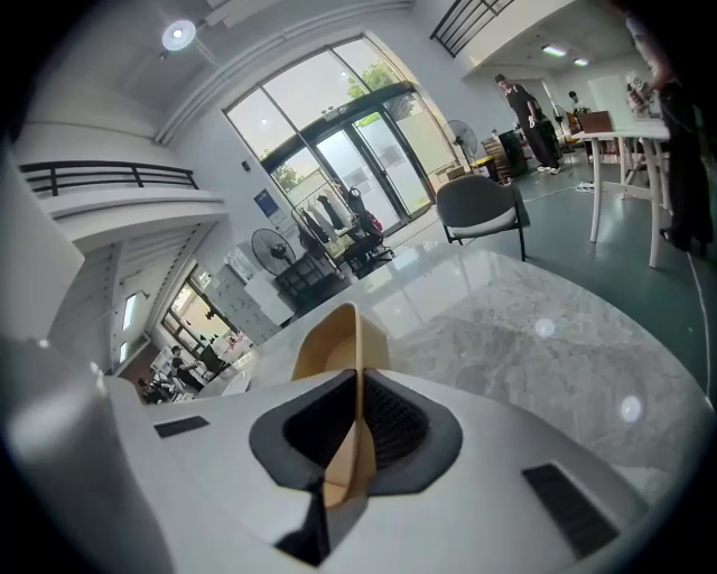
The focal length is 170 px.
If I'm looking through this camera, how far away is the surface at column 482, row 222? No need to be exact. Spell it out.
Seventy-two centimetres

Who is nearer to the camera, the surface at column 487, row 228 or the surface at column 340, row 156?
The surface at column 487, row 228

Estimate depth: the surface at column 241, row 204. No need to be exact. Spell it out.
Two hundred sixty centimetres

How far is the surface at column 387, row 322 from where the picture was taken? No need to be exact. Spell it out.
Twenty-six centimetres

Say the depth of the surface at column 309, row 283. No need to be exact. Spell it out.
Three hundred twenty-six centimetres

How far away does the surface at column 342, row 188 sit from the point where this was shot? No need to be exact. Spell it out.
Two hundred eighty-nine centimetres

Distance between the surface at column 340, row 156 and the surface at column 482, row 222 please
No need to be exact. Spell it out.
Three hundred fourteen centimetres

